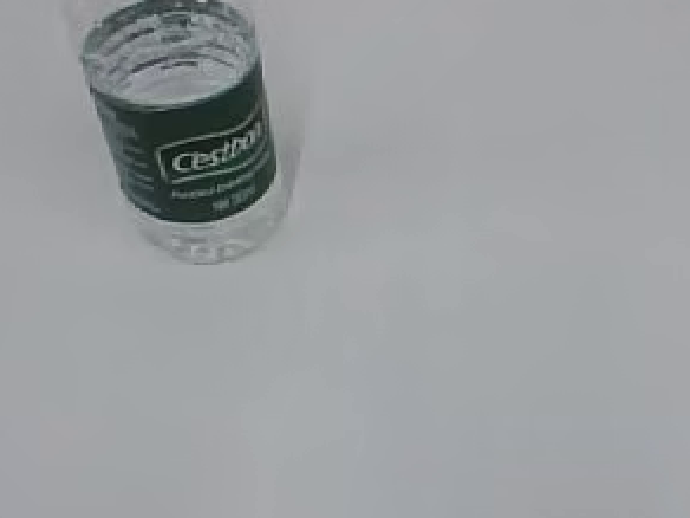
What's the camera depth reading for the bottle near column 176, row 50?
38.5 centimeters
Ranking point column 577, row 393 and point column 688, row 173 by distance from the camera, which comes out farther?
point column 688, row 173
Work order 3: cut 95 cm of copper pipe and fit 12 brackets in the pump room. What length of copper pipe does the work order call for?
The work order calls for 95 cm of copper pipe.
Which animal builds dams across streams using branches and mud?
The beaver
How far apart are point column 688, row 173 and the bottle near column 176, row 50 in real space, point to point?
20.8 centimeters
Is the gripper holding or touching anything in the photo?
No gripper is visible, and nothing is seen being held or touched.
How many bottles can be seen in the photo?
There is one bottle.
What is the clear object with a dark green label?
A plastic water bottle
